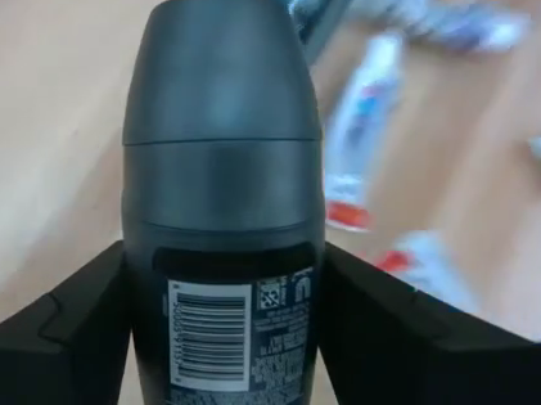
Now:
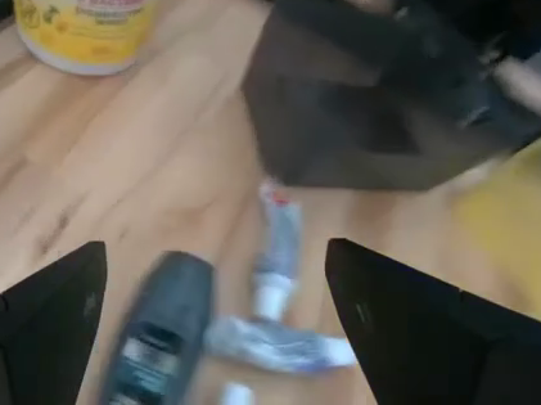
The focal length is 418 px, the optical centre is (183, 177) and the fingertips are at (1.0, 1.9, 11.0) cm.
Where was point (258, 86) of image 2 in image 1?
out of view
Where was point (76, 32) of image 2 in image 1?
out of view
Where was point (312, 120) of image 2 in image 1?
out of view
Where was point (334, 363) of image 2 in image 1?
[489, 41]
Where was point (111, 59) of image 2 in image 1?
out of view
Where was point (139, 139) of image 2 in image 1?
out of view
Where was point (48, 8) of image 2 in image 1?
out of view
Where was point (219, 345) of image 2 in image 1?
[368, 4]
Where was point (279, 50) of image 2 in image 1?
out of view
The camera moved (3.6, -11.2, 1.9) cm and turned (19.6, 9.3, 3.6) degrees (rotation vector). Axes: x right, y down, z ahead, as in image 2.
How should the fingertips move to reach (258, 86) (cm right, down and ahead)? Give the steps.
In image 1: out of view, so can't triangulate
Estimated depth ≈ 34.0 cm
Right of the camera = (x - centre x) × depth / focal length = (258 - 183) × 34.0 / 418 = 6.1 cm
Down from the camera = (y - centre y) × depth / focal length = (86 - 177) × 34.0 / 418 = -7.4 cm
Offset = (right, down, depth) - fingertips = (6.1, -7.4, 34.0) - (1.0, 1.9, 11.0) = (5.1, -9.3, 23.0) cm
Would the fingertips close on that exact spot? no
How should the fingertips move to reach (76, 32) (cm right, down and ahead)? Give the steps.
In image 1: out of view, so can't triangulate
Estimated depth ≈ 29.3 cm
Right of the camera = (x - centre x) × depth / focal length = (76 - 183) × 29.3 / 418 = -7.5 cm
Down from the camera = (y - centre y) × depth / focal length = (32 - 177) × 29.3 / 418 = -10.2 cm
Offset = (right, down, depth) - fingertips = (-7.5, -10.2, 29.3) - (1.0, 1.9, 11.0) = (-8.5, -12.1, 18.3) cm
Would the fingertips close on that exact spot? no
